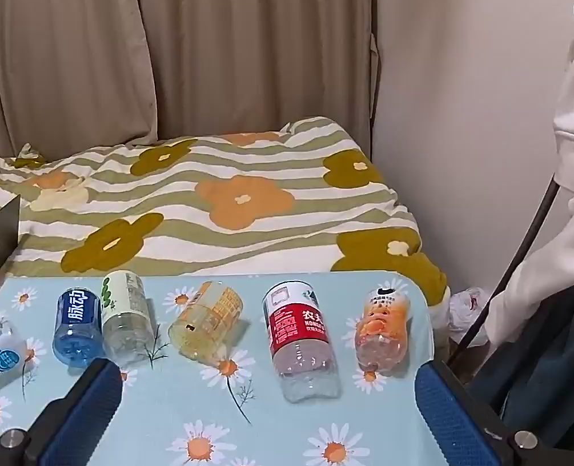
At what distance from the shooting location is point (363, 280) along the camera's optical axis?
49.8 cm

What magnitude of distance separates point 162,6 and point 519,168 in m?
1.40

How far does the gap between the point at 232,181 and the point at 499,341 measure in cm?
95.2

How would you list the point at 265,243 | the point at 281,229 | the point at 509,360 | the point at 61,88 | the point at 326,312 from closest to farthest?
the point at 509,360, the point at 326,312, the point at 265,243, the point at 281,229, the point at 61,88

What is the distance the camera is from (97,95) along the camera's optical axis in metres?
1.34

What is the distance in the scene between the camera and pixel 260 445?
0.30 metres

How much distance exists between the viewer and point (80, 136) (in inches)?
56.92

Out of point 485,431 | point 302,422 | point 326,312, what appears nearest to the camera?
point 485,431

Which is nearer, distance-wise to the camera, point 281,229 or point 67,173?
point 281,229

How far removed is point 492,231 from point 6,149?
213.4 cm

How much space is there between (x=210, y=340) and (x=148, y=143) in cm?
129.8

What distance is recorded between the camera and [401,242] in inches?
26.19

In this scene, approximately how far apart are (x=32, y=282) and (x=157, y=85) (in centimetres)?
116.0

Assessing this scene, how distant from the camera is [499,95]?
670 mm

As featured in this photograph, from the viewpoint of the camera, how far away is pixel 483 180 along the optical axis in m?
0.78

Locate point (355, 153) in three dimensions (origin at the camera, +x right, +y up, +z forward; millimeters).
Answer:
(246, 287, 1221)

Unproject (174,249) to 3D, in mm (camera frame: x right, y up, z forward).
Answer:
(-268, -37, 808)

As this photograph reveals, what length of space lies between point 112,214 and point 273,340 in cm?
85.5

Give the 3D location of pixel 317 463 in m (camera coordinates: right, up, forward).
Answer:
(0.033, -0.217, 0.281)

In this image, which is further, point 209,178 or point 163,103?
point 163,103

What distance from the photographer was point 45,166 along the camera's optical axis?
1371mm

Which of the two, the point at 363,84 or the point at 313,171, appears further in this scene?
the point at 363,84

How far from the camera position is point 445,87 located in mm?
898
